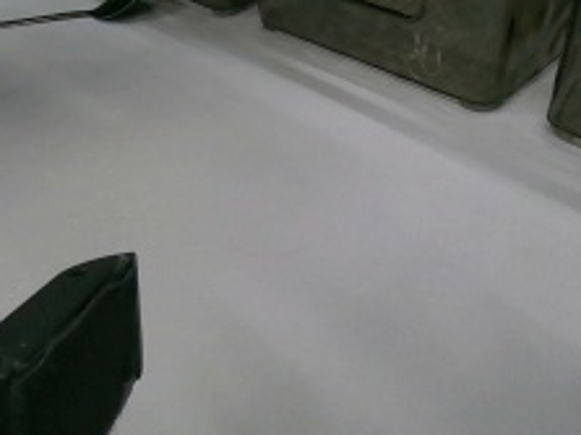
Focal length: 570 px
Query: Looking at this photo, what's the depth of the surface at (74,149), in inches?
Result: 10.1
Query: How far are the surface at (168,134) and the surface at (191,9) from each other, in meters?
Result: 0.128
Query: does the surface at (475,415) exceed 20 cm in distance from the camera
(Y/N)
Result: N.
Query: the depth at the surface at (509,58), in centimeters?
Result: 22.1
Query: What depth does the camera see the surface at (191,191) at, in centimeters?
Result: 22.5
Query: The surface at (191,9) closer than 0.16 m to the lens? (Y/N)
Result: N.
